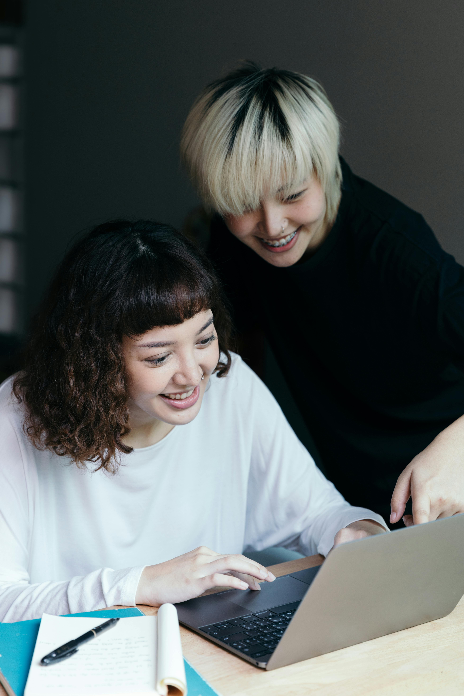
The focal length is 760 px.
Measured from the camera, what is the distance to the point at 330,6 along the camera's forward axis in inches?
91.8

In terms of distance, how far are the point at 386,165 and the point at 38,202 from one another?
5.58 feet

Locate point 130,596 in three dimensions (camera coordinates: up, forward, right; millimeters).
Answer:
(-337, 1038, -137)

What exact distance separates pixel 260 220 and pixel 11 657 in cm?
81

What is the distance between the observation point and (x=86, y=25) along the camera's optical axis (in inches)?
123

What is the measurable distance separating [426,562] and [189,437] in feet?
2.04

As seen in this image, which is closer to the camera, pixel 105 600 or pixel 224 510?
pixel 105 600

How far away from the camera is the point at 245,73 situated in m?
1.39

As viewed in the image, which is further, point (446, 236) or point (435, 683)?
point (446, 236)

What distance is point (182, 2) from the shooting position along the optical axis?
9.22 feet

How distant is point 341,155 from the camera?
225 centimetres

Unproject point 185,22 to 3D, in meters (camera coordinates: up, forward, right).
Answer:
(1.22, 2.82, -0.17)

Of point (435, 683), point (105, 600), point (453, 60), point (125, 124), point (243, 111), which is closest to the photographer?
point (435, 683)

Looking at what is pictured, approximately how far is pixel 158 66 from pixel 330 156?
6.00 ft

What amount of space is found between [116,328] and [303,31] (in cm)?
165

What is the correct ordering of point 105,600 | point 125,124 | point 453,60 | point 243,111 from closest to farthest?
1. point 105,600
2. point 243,111
3. point 453,60
4. point 125,124

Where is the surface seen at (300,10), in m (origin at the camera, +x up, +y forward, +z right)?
(1.10, 2.43, 0.22)

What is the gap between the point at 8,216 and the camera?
11.0 feet

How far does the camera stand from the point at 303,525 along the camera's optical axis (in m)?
1.43

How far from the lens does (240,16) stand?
2.61 meters

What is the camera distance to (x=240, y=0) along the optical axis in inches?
102

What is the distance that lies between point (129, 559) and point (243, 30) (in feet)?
6.40

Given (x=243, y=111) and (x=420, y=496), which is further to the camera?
(x=243, y=111)
